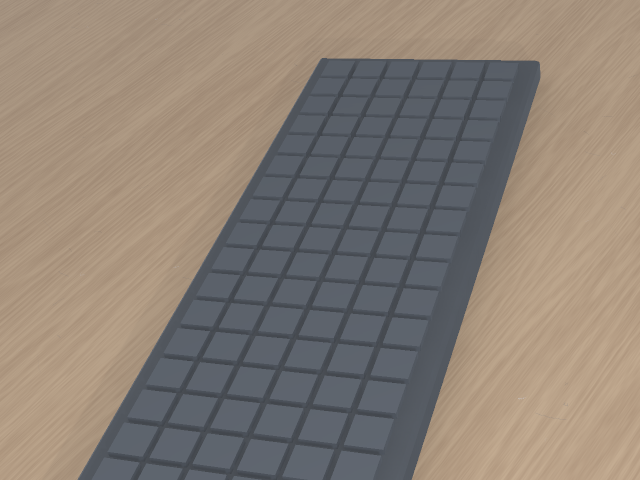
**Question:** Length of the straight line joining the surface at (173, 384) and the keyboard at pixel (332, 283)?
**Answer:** 8.6 cm

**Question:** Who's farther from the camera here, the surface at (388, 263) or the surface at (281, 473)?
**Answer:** the surface at (388, 263)

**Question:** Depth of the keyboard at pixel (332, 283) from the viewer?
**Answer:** 54.2 cm

